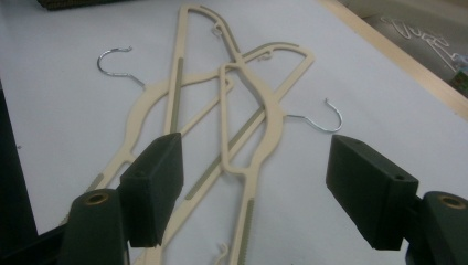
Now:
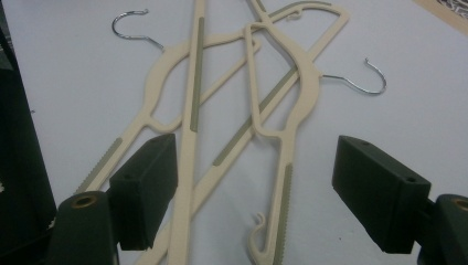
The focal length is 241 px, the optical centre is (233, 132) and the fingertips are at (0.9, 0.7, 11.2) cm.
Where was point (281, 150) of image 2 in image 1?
[245, 186]
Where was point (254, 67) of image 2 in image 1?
[226, 106]
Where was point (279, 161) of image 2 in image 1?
[243, 196]
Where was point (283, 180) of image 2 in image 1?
[245, 213]
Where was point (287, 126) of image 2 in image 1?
[252, 163]
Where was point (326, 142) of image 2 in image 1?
[285, 178]
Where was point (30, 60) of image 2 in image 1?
[17, 94]
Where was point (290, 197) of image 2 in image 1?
[251, 228]
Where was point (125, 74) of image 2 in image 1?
[108, 111]
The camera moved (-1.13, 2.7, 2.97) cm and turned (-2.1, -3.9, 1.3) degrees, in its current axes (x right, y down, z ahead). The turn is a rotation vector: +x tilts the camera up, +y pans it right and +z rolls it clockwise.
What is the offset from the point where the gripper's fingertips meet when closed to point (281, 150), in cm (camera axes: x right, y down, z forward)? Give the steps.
In image 1: (245, 186)
Lens distortion: small
Corrected for the turn = (245, 186) rotated by (2.1, 3.9, -1.3) degrees = (262, 177)
Parallax in y = 177 − 150 = 27 px
Pixels from centre = 177 − 132 = 45 px
Depth = (focal length × move down − pixels from centre × move ahead) ÷ parallax = (241 × 2.7 − 45 × 2.97) ÷ 27 = (650.7 − 133.65) ÷ 27 = 517.05 ÷ 27 = 19.1 cm
Right of the camera = (x − centre x) × depth ÷ focal length = (281 − 233) × 19.1 ÷ 241 = 3.8 cm
Down from the camera = (y − centre y) × depth ÷ focal length = (150 − 132) × 19.1 ÷ 241 = 1.4 cm
Offset = (right, down, depth) − fingertips = (3.8, 1.4, 19.1) − (0.9, 0.7, 11.2) = (2.9, 0.7, 7.9) cm
Between the fingers? no
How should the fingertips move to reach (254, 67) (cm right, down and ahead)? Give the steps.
In image 1: (226, 106)
Lens distortion: small
Corrected for the turn = (226, 106) rotated by (2.1, 3.9, -1.3) degrees = (242, 97)
Parallax in y = 97 − 67 = 30 px
Pixels from centre = 97 − 132 = -35 px
Depth = (focal length × move down − pixels from centre × move ahead) ÷ parallax = (241 × 2.7 − (-35) × 2.97) ÷ 30 = (650.7 − (-103.95)) ÷ 30 = 754.65 ÷ 30 = 25.2 cm
Right of the camera = (x − centre x) × depth ÷ focal length = (254 − 233) × 25.2 ÷ 241 = 2.2 cm
Down from the camera = (y − centre y) × depth ÷ focal length = (67 − 132) × 25.2 ÷ 241 = -6.8 cm
Offset = (right, down, depth) − fingertips = (2.2, -6.8, 25.2) − (0.9, 0.7, 11.2) = (1.3, -7.5, 14.0) cm
Between the fingers? no
